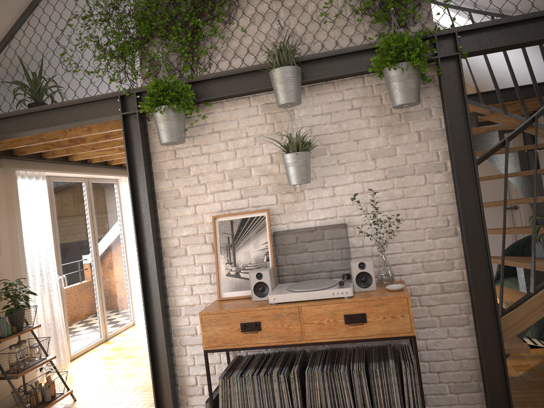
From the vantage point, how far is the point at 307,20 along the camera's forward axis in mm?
3254

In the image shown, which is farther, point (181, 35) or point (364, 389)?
point (181, 35)

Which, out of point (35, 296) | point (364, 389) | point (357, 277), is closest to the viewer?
point (364, 389)

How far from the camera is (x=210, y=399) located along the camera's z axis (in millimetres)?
2876

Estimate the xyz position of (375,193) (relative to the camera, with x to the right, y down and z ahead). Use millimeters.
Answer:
(640, 56, 2901)

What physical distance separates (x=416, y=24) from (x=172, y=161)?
1.93 m

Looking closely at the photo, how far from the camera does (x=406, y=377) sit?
2662mm

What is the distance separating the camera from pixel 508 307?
10.3 ft

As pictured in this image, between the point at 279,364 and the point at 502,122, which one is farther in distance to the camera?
the point at 502,122

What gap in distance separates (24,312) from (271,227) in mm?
2645

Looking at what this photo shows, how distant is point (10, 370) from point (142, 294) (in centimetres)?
168

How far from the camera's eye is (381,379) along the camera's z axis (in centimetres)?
270

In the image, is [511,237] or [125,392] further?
[511,237]

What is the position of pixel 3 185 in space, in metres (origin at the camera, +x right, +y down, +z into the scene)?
(-2.68, 0.02, 4.70)

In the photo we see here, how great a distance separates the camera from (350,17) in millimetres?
3195

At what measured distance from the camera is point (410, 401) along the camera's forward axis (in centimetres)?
266

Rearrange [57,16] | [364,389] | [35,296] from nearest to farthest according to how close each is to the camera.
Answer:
[364,389] < [57,16] < [35,296]

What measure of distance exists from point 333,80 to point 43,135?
8.81 ft

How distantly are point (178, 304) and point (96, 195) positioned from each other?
12.6 feet

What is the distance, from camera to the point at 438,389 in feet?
10.00

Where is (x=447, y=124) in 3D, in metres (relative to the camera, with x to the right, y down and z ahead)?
(1.11, -0.38, 2.99)

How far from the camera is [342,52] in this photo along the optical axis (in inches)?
122

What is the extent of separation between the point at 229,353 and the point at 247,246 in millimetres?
768
